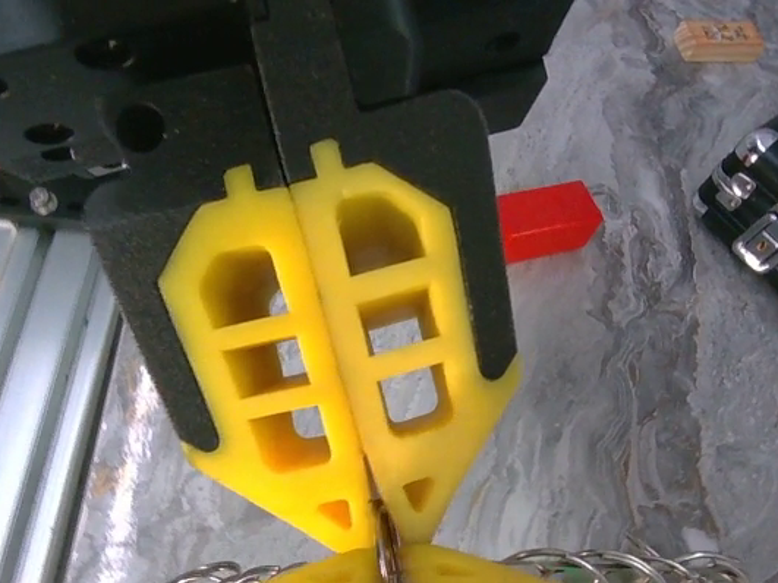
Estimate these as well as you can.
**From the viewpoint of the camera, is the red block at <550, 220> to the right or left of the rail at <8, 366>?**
right

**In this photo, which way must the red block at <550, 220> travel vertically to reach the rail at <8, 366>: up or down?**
down

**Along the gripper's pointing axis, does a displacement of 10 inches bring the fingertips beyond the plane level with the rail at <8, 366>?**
yes

